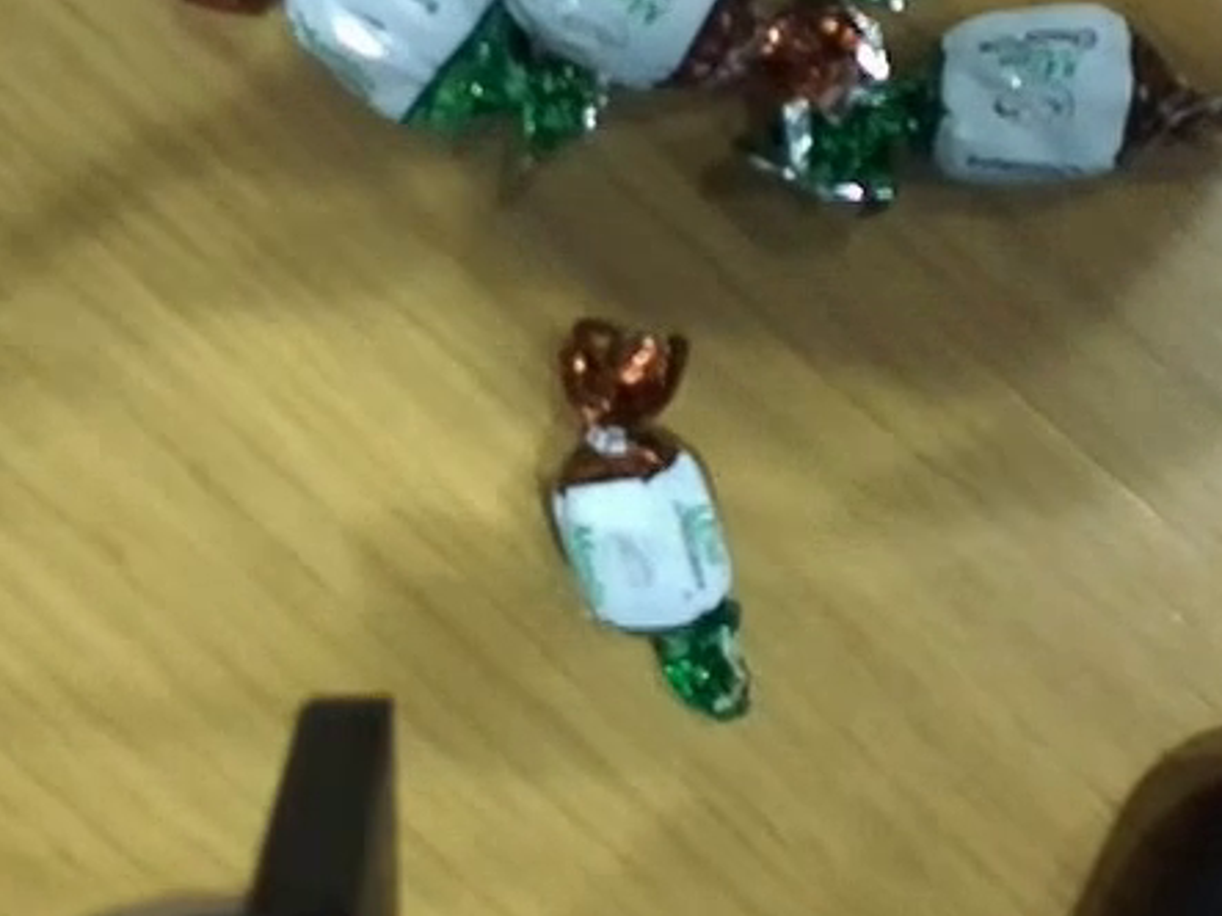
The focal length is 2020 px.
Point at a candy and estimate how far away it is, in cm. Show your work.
Pixel: (633, 492)
Endpoints: (559, 538), (716, 508)
Apparent size = √((716 − 559)² + (538 − 508)²) = 160 px
True size ≈ 2.1 cm
Distance from the camera = focal length × true size ÷ apparent size = 2020 × 2.1 ÷ 160 = 26.5 cm
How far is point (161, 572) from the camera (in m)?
0.276
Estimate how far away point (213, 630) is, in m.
0.280
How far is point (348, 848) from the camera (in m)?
0.132
